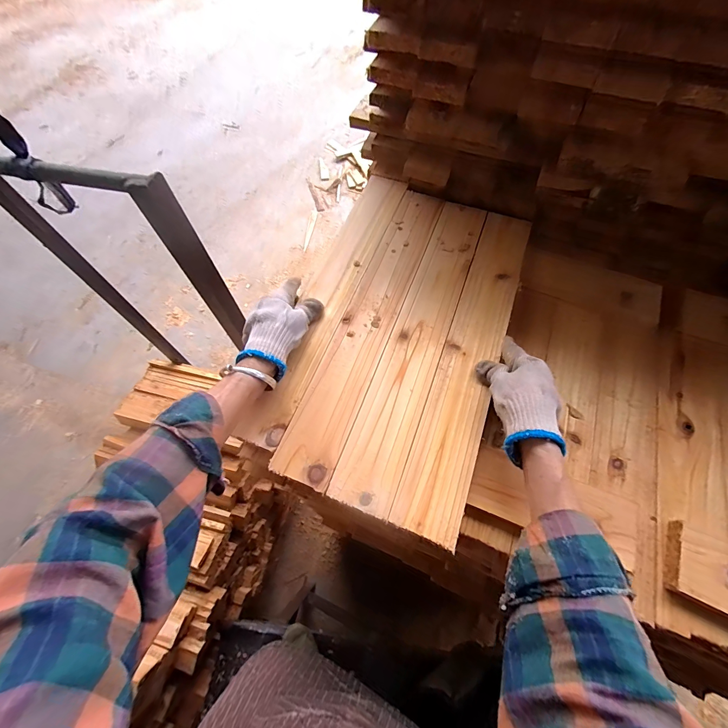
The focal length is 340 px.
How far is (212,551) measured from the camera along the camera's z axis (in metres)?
1.03

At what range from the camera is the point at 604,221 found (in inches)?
21.55

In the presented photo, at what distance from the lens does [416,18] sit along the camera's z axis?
41.5cm

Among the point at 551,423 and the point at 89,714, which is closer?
the point at 89,714

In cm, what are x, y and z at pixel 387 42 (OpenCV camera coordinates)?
(3.1, -42.4, 45.1)

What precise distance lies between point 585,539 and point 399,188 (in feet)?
1.84

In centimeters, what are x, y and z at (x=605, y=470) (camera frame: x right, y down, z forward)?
(29.0, 12.9, 41.2)

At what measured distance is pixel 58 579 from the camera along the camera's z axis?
0.21 m

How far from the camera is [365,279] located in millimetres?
508

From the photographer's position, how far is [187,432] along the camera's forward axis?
30.9cm

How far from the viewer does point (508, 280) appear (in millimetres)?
501

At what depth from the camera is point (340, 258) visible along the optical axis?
526mm

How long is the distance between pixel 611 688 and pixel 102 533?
35.8 cm

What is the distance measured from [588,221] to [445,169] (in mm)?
250

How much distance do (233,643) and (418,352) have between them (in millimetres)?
1153

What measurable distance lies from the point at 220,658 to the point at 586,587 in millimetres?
1214

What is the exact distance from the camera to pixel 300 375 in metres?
0.44

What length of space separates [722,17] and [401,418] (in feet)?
1.70

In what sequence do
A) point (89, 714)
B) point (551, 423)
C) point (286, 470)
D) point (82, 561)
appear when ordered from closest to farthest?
point (89, 714) → point (82, 561) → point (551, 423) → point (286, 470)

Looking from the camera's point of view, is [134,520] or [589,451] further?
[589,451]

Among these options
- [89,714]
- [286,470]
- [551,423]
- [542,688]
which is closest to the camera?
[89,714]

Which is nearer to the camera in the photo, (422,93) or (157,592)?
(157,592)

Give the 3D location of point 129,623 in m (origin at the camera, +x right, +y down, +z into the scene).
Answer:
(-0.152, 0.168, 0.222)
